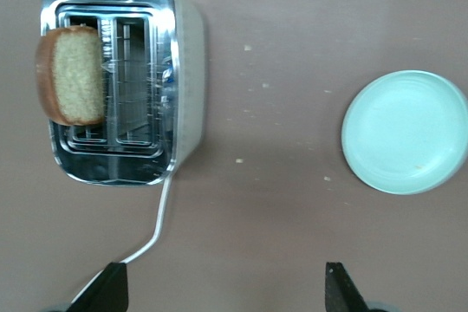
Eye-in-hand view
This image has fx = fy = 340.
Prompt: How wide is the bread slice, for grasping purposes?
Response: approximately 2.7 inches

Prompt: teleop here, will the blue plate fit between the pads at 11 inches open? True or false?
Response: true

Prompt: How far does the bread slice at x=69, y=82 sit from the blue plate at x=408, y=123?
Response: approximately 19.0 inches

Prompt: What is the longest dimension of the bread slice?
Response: approximately 3.9 inches

